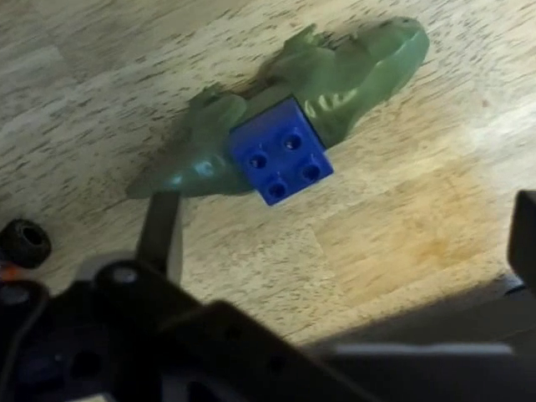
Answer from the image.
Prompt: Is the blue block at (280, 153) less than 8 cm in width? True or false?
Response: true

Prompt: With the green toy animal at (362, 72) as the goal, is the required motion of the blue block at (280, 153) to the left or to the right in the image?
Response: right

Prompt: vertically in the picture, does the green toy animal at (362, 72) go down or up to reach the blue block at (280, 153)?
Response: down

